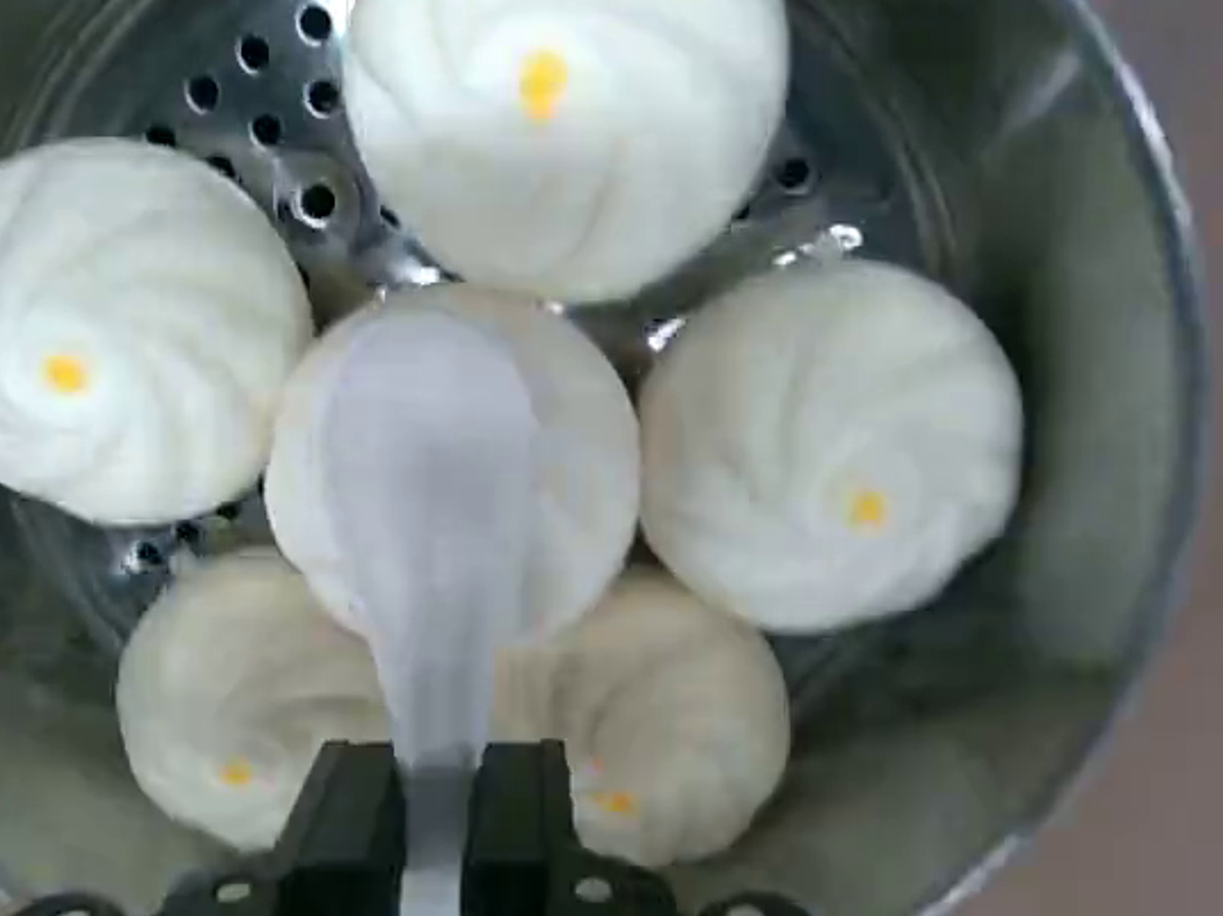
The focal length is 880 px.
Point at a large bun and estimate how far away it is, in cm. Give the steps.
Pixel: (108, 331)
Edge pixels: (44, 501), (174, 151)
Size in the image = √((174 - 44)² + (501 - 151)²) = 373 px
True size ≈ 7.5 cm
Distance = focal length · true size / size in the image = 880 · 7.5 / 373 = 17.7 cm
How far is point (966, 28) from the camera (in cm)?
13.7
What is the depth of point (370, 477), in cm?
14.1
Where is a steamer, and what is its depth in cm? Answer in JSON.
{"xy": [1107, 525], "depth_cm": 15.2}
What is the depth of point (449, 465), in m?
0.14
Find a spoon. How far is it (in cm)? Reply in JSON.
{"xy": [429, 525], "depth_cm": 14.1}
